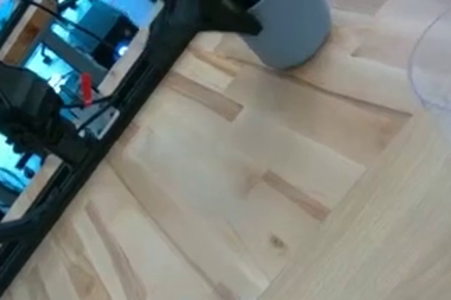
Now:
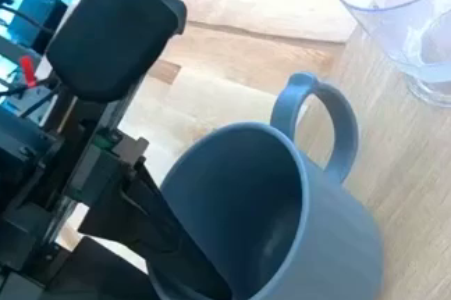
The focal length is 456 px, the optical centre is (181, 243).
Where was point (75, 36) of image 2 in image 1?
moved
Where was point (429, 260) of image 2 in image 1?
out of view
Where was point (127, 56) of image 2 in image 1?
moved
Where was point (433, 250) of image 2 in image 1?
out of view
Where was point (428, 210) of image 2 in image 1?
out of view
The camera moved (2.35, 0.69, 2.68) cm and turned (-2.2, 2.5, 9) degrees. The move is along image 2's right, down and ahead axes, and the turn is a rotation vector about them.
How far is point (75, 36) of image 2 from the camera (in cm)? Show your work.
Match in image 1: it moved, so can't triangulate
Depth by eye: about 14.0 cm
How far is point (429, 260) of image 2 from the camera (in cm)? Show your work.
Match in image 1: out of view, so can't triangulate
Depth by eye: about 21.5 cm
